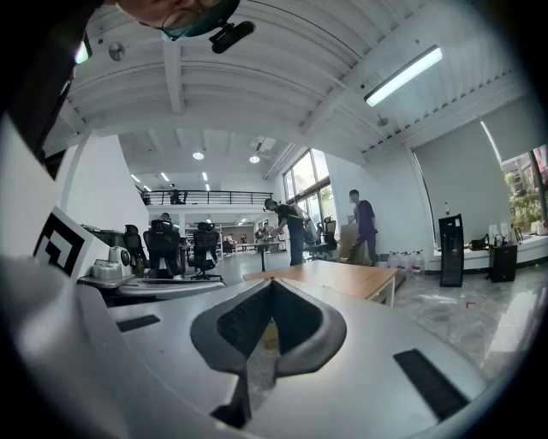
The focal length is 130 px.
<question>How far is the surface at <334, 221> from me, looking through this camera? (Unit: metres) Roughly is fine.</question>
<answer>About 2.91 m</answer>
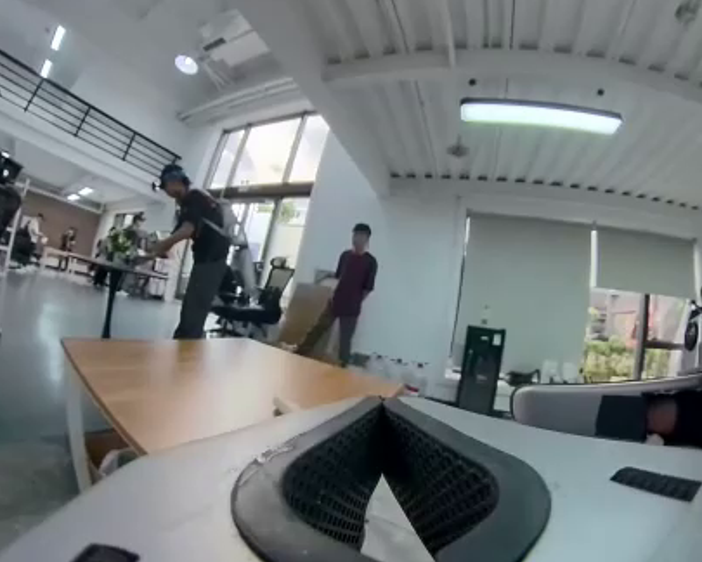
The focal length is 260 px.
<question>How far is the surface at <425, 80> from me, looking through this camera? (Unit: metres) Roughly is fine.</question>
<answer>About 1.72 m</answer>
